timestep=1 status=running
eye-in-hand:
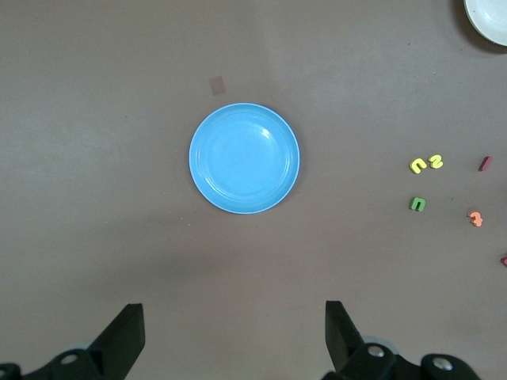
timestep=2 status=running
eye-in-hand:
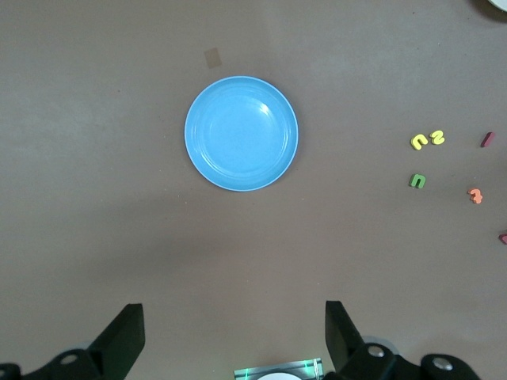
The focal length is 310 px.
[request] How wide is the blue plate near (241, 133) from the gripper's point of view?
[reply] About 198 mm across.
